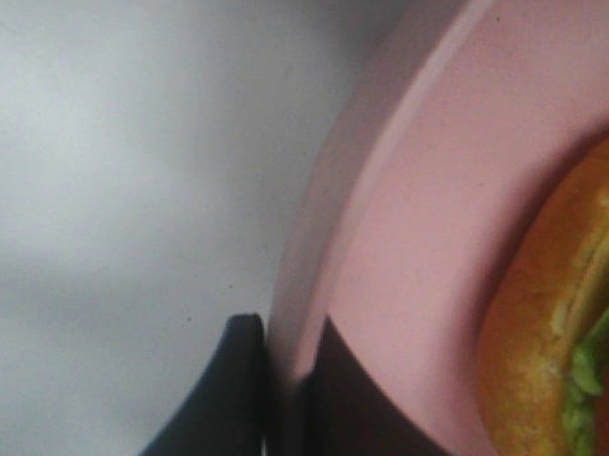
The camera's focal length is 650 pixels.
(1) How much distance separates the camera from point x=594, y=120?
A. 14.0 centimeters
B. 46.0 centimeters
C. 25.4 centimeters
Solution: A. 14.0 centimeters
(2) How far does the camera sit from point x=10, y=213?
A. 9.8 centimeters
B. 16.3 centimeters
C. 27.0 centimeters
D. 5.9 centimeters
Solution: B. 16.3 centimeters
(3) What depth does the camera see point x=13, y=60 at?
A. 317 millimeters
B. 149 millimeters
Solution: B. 149 millimeters
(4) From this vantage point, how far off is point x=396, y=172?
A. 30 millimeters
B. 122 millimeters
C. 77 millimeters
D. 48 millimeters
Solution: B. 122 millimeters
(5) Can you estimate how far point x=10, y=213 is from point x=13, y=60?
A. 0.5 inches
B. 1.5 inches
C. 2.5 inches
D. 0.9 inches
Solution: B. 1.5 inches
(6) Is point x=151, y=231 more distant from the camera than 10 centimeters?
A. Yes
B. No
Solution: A. Yes
